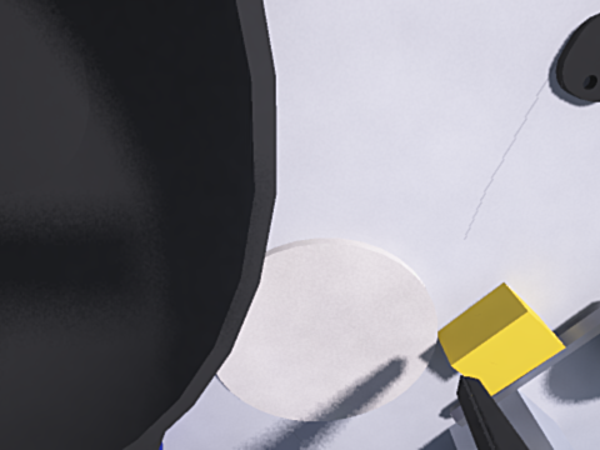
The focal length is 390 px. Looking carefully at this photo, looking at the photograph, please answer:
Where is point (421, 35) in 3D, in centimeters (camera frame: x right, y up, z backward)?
(3.3, 5.1, -10.4)

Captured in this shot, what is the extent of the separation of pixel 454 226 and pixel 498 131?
0.108 ft

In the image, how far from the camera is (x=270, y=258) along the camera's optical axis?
5.12 inches

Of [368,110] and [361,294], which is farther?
[361,294]

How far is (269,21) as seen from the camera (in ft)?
0.34

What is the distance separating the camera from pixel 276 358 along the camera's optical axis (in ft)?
0.49

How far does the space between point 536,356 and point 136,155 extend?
146mm

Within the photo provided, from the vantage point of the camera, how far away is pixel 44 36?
3.96 inches

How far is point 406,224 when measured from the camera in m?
0.13

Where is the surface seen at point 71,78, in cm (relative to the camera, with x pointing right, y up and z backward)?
(-5.9, 3.8, -10.5)

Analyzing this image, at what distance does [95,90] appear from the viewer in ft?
0.35

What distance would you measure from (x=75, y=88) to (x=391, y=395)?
15.4 centimetres

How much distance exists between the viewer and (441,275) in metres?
0.14

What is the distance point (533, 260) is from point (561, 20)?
0.08 m

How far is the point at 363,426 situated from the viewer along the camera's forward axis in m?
0.17

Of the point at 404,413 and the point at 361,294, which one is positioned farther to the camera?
the point at 404,413

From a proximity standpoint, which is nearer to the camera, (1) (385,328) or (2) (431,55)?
(2) (431,55)
